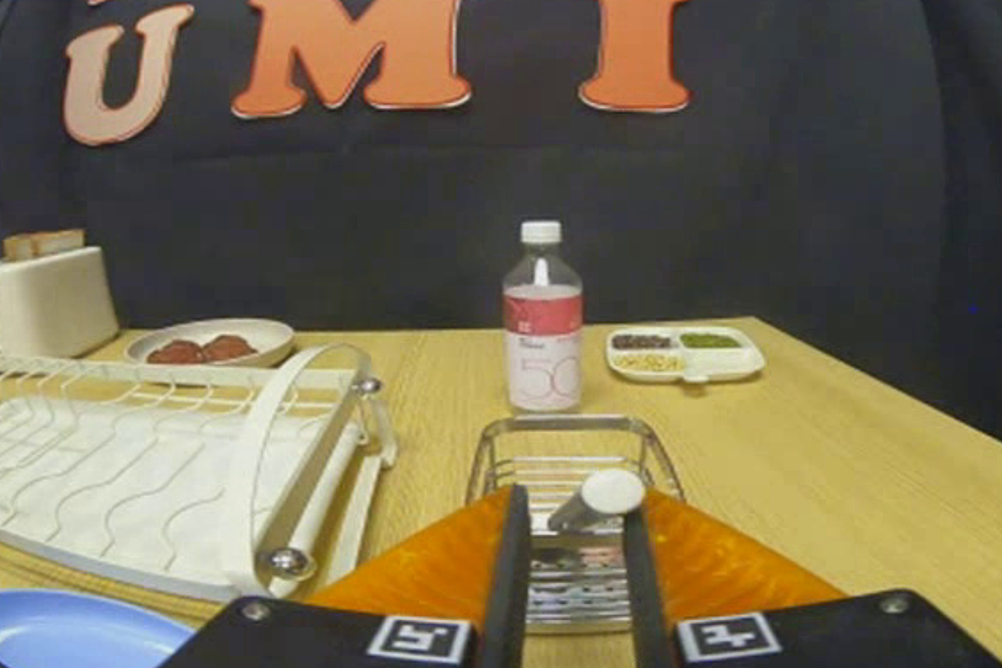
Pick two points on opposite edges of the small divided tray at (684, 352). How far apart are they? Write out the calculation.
Real span ≈ 17.6 cm
Edges: (604, 355), (763, 355)
Span in the image = 763 - 604 = 159 px
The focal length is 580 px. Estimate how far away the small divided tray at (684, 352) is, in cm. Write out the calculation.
Distance = focal length · real span / span in the image = 580 · 17.6 / 159 = 64.2 cm
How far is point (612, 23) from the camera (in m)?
0.715
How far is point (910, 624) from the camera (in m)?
0.062
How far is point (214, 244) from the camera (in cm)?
71.5
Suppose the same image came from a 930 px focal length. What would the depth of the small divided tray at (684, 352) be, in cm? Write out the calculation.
Distance = focal length · real span / span in the image = 930 · 17.6 / 159 = 102.9 cm
